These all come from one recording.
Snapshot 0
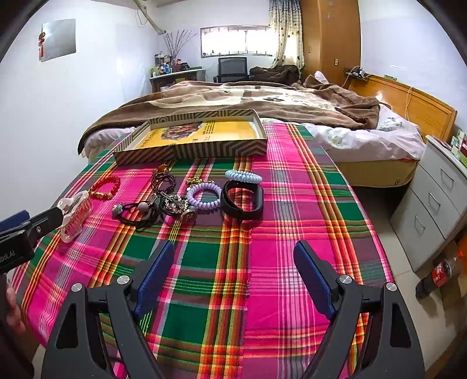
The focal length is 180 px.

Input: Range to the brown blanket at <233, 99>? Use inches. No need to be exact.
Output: 38
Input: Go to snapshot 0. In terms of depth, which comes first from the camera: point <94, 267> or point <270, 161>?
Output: point <94, 267>
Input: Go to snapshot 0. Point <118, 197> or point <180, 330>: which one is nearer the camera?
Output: point <180, 330>
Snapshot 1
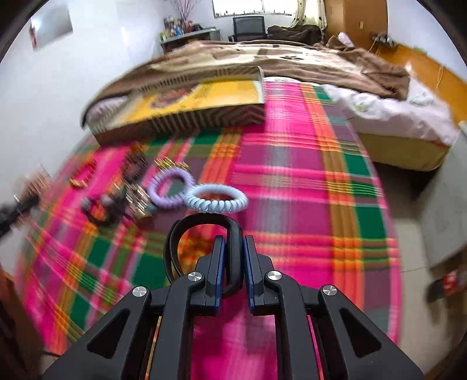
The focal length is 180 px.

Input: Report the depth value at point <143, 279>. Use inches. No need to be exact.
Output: 5
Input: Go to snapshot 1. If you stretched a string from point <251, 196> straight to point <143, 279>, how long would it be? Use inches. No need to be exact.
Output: 5
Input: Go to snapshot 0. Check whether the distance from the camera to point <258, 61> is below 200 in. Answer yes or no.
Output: Yes
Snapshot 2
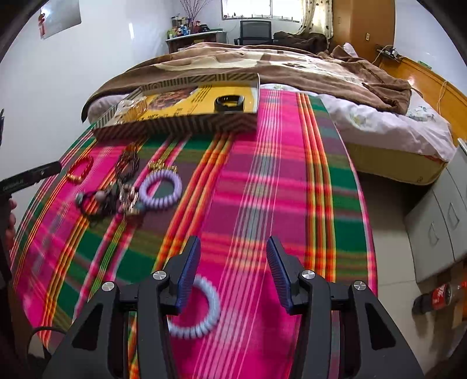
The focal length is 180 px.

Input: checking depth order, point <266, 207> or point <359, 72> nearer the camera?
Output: point <266, 207>
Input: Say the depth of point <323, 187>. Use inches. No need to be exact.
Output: 7
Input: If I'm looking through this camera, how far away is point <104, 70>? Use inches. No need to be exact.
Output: 40
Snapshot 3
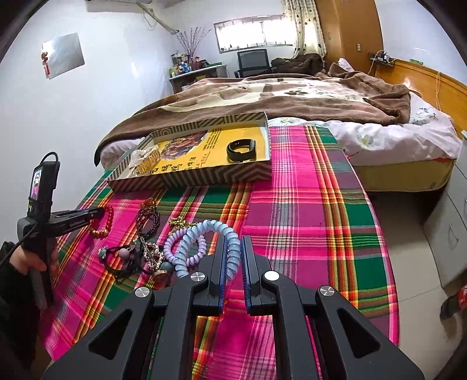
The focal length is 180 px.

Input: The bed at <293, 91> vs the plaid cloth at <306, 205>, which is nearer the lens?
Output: plaid cloth
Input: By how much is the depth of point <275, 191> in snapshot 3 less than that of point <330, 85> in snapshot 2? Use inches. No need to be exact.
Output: 14
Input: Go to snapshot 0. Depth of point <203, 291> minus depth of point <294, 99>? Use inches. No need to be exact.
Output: -36
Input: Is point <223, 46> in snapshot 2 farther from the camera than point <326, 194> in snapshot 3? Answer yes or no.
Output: Yes
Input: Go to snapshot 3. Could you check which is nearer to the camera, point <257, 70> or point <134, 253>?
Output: point <134, 253>
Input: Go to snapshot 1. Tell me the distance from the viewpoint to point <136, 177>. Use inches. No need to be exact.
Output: 8
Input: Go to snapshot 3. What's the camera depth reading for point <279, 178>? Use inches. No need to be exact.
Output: 10
